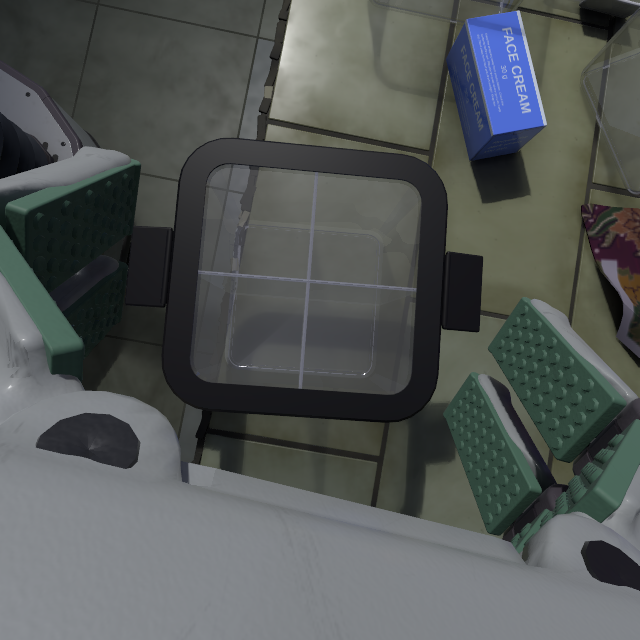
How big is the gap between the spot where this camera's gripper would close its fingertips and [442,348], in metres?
0.219

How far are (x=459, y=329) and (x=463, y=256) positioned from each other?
0.129 ft

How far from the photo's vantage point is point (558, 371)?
0.103 m

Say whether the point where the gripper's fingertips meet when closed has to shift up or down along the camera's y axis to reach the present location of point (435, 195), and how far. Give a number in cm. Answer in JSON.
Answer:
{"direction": "up", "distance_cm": 6.3}

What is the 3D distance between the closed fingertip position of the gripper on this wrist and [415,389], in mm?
109

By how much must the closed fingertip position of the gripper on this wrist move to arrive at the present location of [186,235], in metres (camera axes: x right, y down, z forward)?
(-0.067, -0.040, 0.087)

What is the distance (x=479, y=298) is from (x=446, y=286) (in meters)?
0.021

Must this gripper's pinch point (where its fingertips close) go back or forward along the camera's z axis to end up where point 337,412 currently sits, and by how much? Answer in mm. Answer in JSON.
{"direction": "forward", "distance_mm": 85}

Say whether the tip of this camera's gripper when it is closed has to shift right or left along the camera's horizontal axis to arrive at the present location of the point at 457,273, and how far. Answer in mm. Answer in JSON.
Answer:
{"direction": "right", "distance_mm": 74}

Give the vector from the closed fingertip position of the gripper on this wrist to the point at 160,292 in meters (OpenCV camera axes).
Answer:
(-0.080, -0.010, 0.086)

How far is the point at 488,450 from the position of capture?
120mm

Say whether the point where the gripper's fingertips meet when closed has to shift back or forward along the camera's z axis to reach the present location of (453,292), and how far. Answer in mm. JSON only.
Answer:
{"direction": "forward", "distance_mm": 94}

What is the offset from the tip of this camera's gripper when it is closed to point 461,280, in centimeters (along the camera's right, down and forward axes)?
(7.7, -1.7, 9.5)

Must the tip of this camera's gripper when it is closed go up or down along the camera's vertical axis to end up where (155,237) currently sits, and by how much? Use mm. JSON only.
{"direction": "up", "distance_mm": 39}

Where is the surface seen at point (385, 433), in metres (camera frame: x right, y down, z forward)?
(0.050, 0.086, 0.320)

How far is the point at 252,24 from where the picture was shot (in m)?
1.058

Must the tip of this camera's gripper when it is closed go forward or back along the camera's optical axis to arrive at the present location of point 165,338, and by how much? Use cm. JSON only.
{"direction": "forward", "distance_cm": 8.3}

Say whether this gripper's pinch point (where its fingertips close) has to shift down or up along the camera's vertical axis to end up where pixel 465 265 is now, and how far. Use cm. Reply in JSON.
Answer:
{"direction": "up", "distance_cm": 2.5}

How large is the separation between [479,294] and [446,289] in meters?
0.020

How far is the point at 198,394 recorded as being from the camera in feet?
0.693
